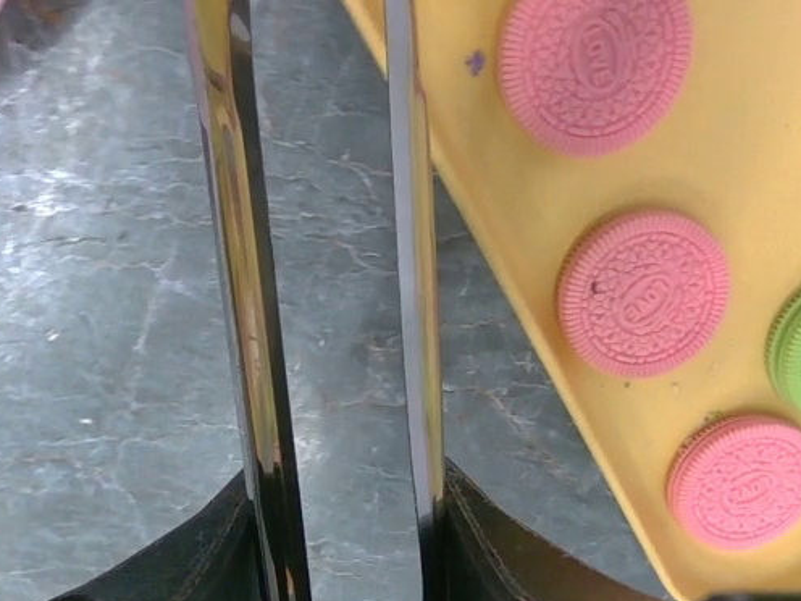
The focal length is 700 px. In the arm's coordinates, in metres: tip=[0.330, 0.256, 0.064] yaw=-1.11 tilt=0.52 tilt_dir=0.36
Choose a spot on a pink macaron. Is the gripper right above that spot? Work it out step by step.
Pink macaron: at (746, 480)
Going straight down, the gripper lands at: (342, 387)
Gap right in the picture: about 0.119 m
Gap up in the picture: about -0.030 m
Picture right, in the arm's axes = (cos(yaw), sin(yaw)) = (cos(-1.11), sin(-1.11)) = (0.445, -0.896)
Picture up, in the arm's axes = (-sin(yaw), cos(yaw)) = (0.896, 0.445)
Move = gap right * picture right + gap up * picture up = 0.119 * (0.445, -0.896) + (-0.030) * (0.896, 0.445) = (0.026, -0.120) m
Goal = tip + move = (0.330, 0.256) + (0.026, -0.120) = (0.356, 0.136) m
Distance to move = sqrt(0.026^2 + (-0.120)^2) = 0.123 m
Lined up (within 0.02 m)? 0.123 >= 0.02, so no
